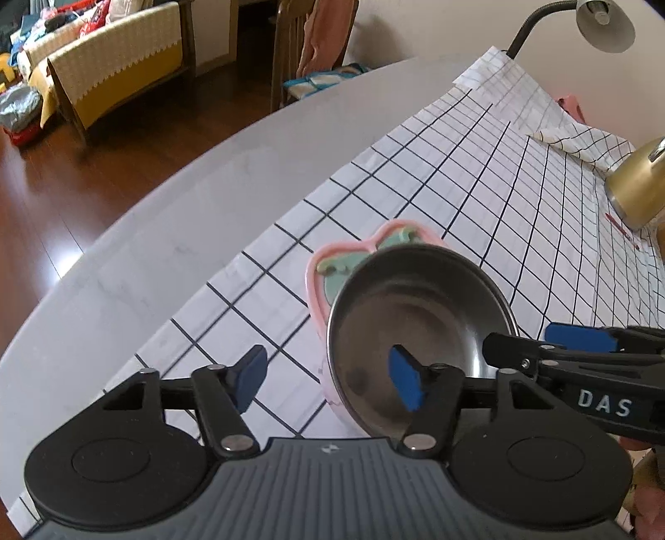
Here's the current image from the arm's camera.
Give a pixel on a steel bowl, and its distance along the optical axis in meters.
Answer: (x=415, y=299), 0.19 metres
Depth estimate for the pink plate, please.
Answer: 0.17 metres
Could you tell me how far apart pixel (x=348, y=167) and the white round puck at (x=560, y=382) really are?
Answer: can't see any white round puck
